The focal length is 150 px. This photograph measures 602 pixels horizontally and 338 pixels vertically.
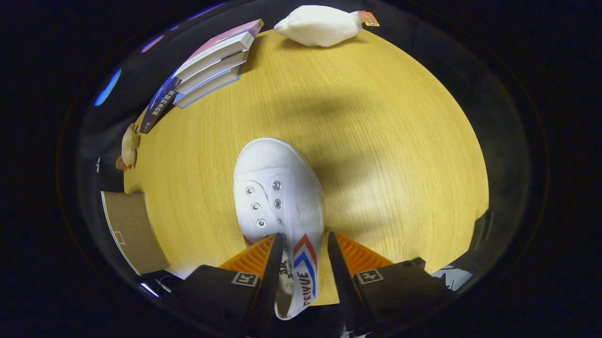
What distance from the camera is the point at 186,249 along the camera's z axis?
20.1 centimetres

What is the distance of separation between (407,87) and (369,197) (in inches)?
6.83

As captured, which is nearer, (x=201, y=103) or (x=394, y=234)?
(x=394, y=234)

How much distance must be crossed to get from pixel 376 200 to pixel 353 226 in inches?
1.49

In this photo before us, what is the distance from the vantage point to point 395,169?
13.9 centimetres

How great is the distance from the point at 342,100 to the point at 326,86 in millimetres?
32

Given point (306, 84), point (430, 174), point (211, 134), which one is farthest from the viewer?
point (211, 134)

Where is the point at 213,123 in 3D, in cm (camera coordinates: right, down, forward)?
(-14.2, -9.1, 19.3)

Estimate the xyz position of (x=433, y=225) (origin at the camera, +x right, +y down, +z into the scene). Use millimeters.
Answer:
(147, 66, 123)

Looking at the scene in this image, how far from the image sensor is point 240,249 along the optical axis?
6.78 inches

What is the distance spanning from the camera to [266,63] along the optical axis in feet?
0.591

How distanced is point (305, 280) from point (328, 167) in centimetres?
13.4

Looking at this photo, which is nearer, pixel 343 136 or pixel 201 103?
pixel 343 136

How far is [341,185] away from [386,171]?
0.050 metres

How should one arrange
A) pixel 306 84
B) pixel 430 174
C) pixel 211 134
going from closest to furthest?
pixel 430 174 < pixel 306 84 < pixel 211 134

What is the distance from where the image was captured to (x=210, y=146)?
19.1 cm

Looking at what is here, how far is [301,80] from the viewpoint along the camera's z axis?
0.545 feet

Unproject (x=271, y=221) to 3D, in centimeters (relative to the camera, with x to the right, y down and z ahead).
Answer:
(-3.3, 5.0, 13.6)

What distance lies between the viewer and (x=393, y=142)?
0.141 meters

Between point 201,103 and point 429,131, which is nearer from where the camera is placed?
point 429,131

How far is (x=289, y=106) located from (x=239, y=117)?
7.2 cm

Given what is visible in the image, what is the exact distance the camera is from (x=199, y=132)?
0.200 meters

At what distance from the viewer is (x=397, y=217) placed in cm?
13.5
